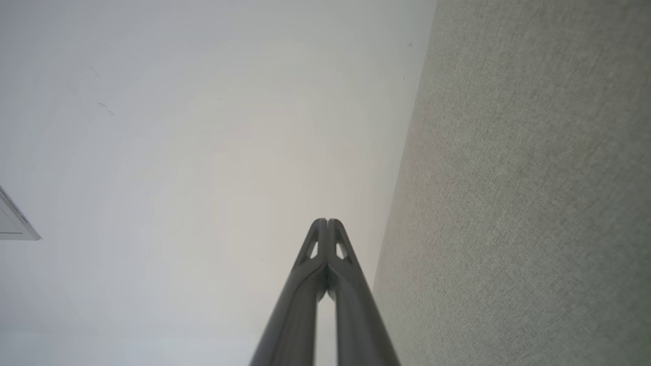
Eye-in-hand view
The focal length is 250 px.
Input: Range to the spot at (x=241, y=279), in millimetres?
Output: 710
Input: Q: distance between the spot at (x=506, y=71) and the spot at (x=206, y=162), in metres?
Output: 0.557
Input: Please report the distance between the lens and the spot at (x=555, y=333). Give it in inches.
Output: 5.1
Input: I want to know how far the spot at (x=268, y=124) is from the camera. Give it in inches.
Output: 21.4
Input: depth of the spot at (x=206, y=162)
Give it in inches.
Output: 22.2
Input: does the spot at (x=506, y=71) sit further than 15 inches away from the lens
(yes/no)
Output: No.
